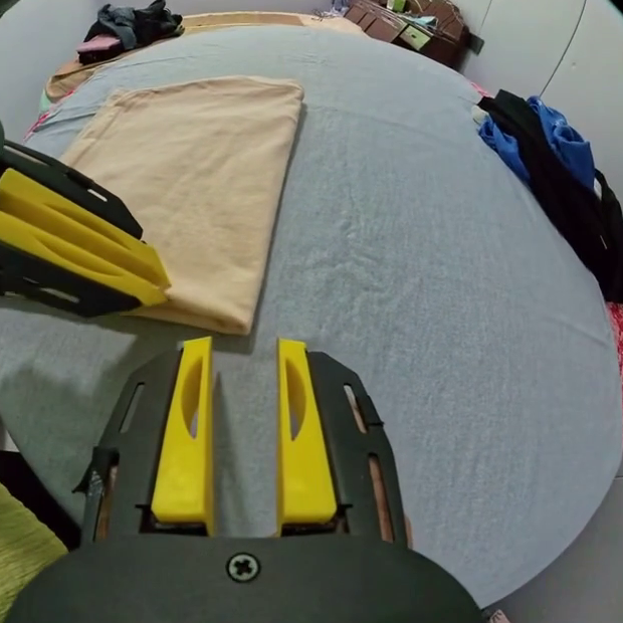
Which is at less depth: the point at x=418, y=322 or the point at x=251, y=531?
The point at x=251, y=531.

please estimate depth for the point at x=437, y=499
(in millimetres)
216 mm.

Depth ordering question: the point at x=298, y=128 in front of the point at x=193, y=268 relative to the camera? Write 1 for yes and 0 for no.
0

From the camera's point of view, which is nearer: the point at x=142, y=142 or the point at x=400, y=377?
The point at x=400, y=377.

